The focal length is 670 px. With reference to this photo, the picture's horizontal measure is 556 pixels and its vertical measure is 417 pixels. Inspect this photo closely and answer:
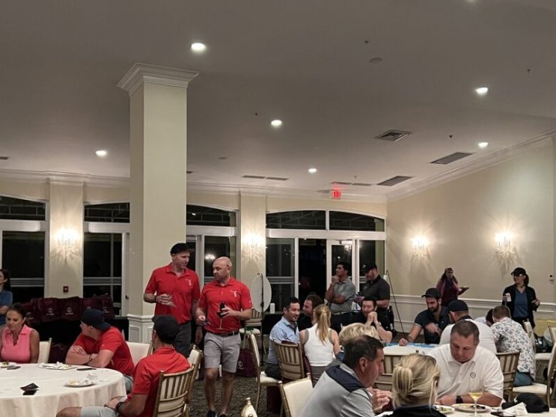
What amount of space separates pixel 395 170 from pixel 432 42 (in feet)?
25.0

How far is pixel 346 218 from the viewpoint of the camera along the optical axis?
17.3m

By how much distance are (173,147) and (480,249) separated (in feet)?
27.0

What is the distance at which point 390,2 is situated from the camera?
5.98m

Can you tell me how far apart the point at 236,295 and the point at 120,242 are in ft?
29.6

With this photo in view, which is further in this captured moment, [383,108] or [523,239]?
[523,239]

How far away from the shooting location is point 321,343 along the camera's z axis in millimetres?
6068

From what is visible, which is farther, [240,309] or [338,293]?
[338,293]

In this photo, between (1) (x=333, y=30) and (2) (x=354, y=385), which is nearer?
(2) (x=354, y=385)

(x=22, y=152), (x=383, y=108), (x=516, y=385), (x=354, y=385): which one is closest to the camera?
(x=354, y=385)

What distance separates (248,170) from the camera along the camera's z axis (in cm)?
1430

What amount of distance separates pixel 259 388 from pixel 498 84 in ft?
15.8

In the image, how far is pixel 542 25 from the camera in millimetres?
6592

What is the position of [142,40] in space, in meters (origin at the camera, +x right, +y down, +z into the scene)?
(-1.35, -1.67, 6.74)

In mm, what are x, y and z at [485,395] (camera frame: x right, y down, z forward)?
(1284, 1159, 4092)

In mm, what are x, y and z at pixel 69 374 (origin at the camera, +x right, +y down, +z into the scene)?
(-1588, 1270, 5031)

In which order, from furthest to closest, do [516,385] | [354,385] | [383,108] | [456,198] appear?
1. [456,198]
2. [383,108]
3. [516,385]
4. [354,385]

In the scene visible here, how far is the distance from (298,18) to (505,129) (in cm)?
608

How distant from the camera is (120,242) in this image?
15.0 metres

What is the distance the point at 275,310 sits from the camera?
1689cm

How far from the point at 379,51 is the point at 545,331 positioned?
5255mm

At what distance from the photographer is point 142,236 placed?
23.8 ft

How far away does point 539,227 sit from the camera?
39.0ft
